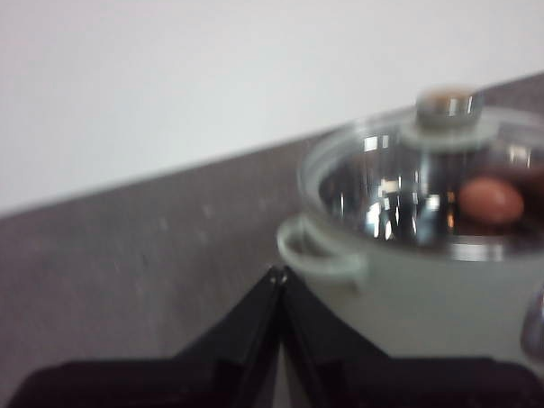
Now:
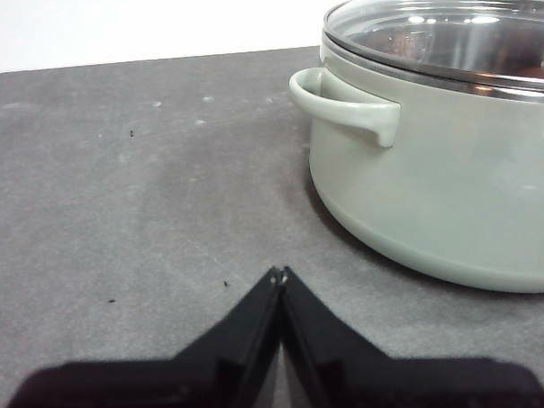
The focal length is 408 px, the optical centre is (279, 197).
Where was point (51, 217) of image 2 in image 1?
hidden
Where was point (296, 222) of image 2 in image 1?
hidden
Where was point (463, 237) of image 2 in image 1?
hidden
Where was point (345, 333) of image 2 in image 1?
on the gripper
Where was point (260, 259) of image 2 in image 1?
hidden
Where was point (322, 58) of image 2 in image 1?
[301, 208]
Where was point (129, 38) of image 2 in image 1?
[131, 160]
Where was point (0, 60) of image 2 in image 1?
[16, 198]
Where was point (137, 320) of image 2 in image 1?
out of view
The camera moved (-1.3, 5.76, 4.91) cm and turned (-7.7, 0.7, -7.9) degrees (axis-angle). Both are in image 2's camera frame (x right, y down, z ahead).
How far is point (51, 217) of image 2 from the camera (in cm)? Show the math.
Same point in image 1: hidden, so can't triangulate
Estimated depth ≈ 33.5 cm
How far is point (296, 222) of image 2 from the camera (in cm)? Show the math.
Same point in image 1: hidden, so can't triangulate
Estimated depth ≈ 32.6 cm
